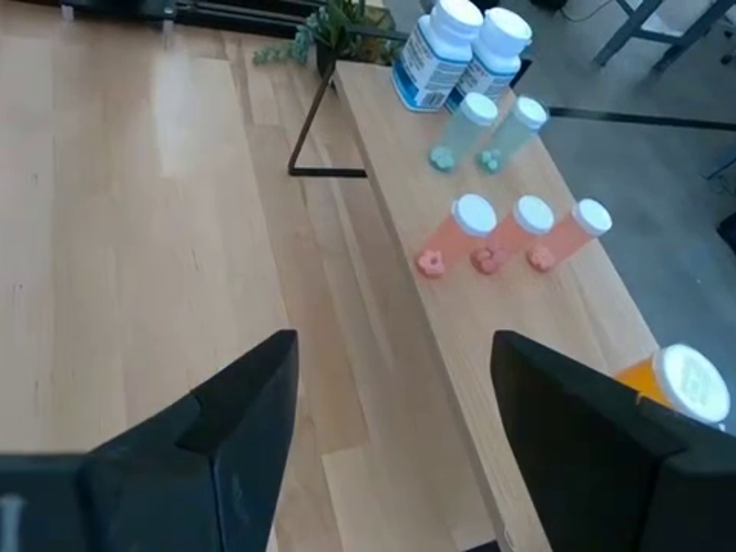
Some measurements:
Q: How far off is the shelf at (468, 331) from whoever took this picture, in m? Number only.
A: 0.329
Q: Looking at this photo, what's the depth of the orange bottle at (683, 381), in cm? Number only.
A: 28.3
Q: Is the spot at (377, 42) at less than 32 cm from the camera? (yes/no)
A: No.
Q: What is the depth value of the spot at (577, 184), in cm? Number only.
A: 241.2
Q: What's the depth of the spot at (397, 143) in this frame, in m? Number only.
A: 0.402
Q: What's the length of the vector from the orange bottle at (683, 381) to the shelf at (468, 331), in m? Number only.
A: 0.121
